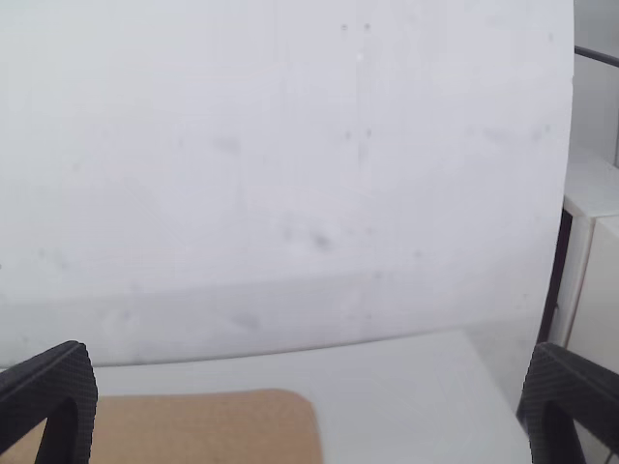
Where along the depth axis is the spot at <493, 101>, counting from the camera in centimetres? 55.5
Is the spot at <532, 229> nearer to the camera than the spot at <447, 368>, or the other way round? spot at <447, 368>
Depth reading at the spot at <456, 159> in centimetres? 58.0
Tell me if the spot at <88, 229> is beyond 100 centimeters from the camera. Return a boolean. False
